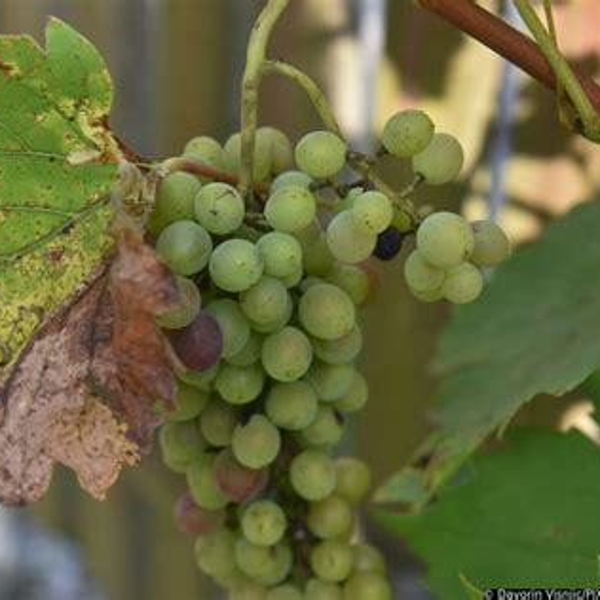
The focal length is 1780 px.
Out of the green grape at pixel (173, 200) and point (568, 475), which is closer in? the green grape at pixel (173, 200)
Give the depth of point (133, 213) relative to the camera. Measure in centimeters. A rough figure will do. 42 cm
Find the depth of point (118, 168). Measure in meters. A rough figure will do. 0.42 m
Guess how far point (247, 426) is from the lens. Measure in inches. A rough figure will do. 18 in
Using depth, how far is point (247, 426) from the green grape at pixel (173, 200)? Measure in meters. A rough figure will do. 0.07 m
